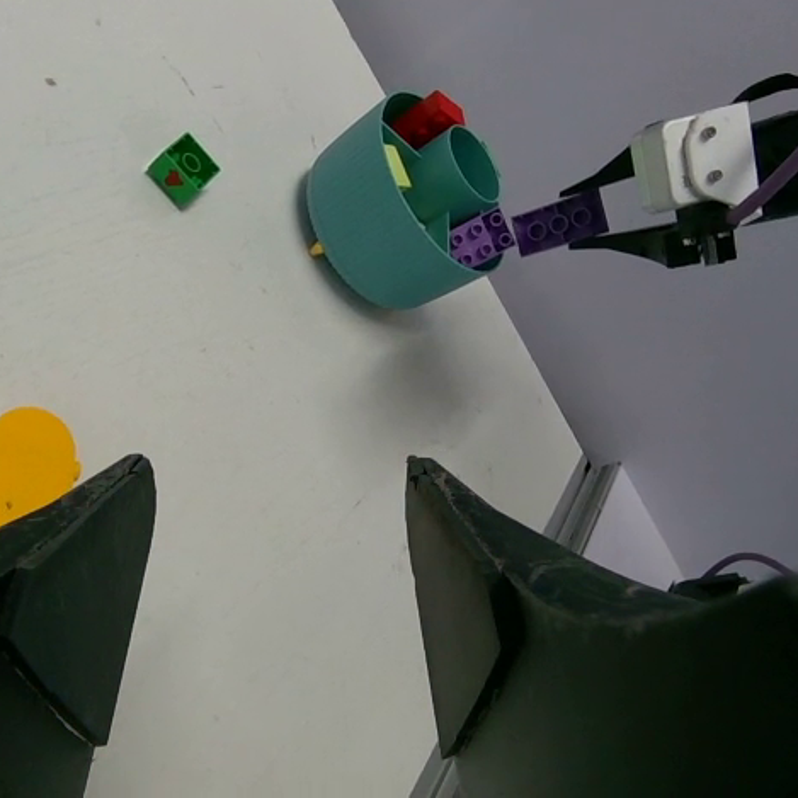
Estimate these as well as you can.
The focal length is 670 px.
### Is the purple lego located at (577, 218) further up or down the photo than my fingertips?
up

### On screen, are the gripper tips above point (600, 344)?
no

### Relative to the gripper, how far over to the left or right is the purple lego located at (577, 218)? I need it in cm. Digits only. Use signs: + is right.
19.9

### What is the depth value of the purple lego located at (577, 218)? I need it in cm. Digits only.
47.3

